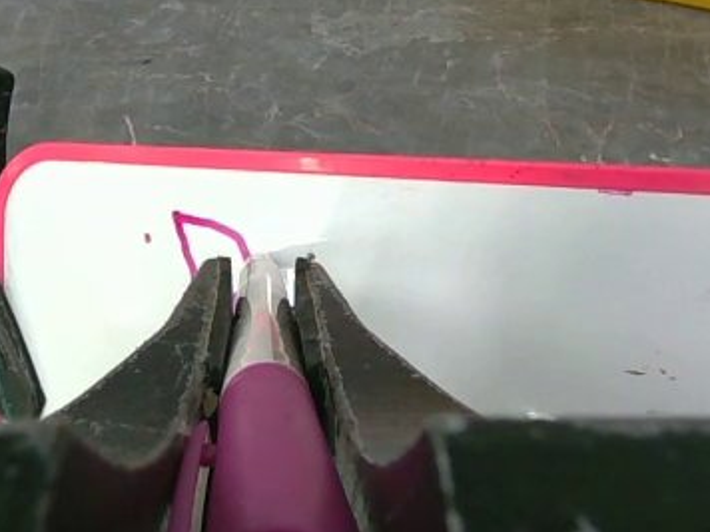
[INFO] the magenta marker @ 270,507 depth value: 2.6 in.
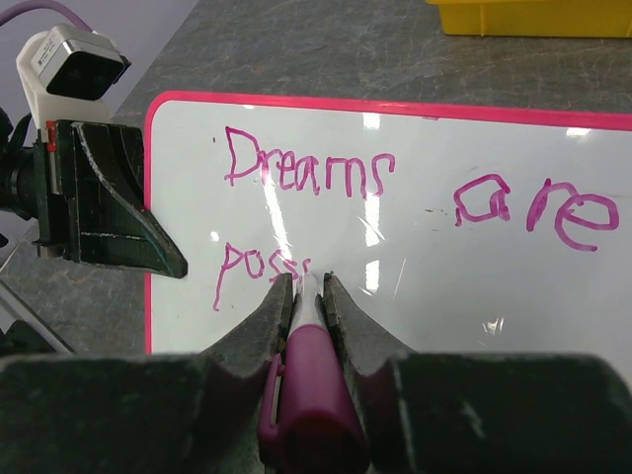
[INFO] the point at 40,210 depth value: 10.3 in.
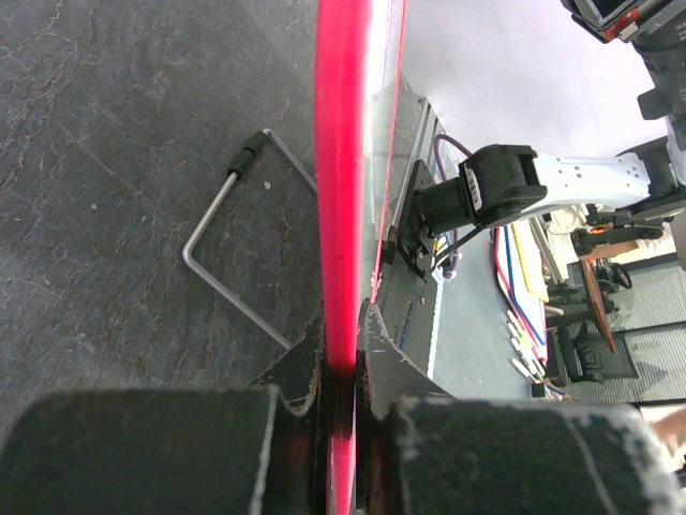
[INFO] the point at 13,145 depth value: 7.3 in.
